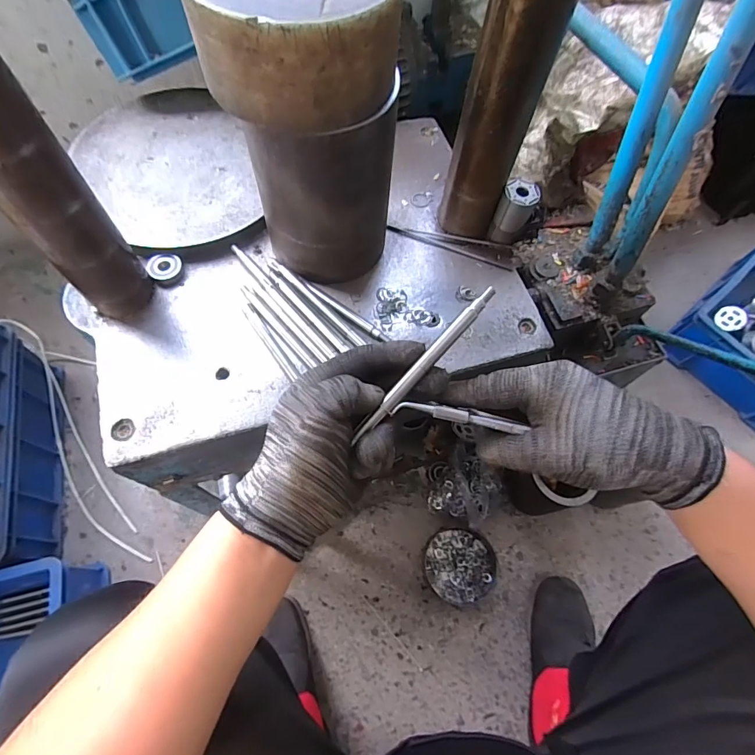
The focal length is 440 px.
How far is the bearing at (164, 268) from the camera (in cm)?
47.5
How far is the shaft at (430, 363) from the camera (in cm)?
31.6
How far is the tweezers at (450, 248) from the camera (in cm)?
51.2
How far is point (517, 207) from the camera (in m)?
0.473
